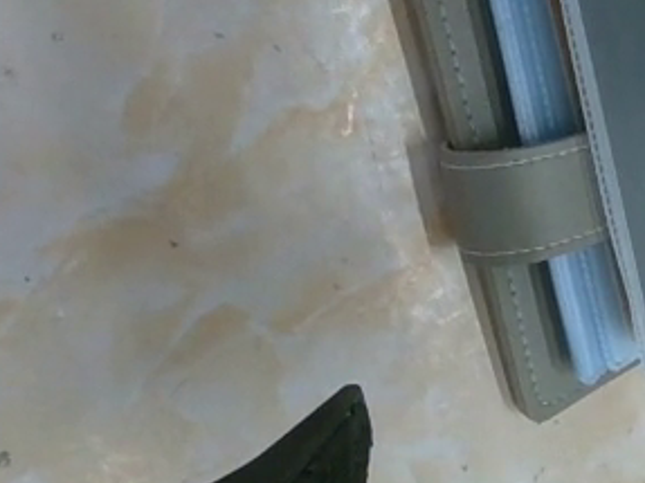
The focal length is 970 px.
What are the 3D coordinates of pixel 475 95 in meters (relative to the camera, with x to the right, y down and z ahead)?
(0.027, -0.026, 0.172)

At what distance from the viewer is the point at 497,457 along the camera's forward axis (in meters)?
0.20

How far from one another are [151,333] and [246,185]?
0.03 metres

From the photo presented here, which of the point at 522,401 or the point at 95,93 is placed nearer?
the point at 95,93

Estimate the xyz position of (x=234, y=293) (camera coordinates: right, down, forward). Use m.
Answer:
(-0.014, 0.009, 0.171)

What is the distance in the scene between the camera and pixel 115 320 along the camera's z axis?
165 millimetres

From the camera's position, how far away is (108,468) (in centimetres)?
17.0

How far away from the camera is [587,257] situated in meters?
0.18

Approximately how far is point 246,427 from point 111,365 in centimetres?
2.6

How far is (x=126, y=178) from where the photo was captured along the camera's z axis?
0.529 ft

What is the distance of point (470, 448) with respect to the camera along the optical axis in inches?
7.70

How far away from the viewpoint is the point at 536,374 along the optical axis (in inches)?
7.55

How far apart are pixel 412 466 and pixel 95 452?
0.194 feet

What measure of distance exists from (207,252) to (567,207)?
0.06 m

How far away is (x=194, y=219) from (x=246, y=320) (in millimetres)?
20

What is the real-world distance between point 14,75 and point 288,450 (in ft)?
0.23

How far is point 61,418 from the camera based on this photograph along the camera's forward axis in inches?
6.52

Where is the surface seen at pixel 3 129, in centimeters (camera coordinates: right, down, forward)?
(-4.5, -1.6, 15.4)

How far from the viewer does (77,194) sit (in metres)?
0.16
